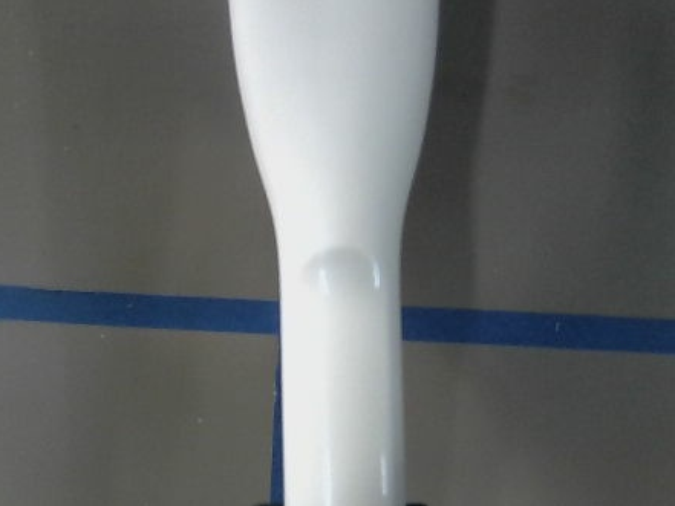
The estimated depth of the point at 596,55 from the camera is 0.18 m.
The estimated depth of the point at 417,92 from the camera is 0.13 m.
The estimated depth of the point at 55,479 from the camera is 0.20 m.
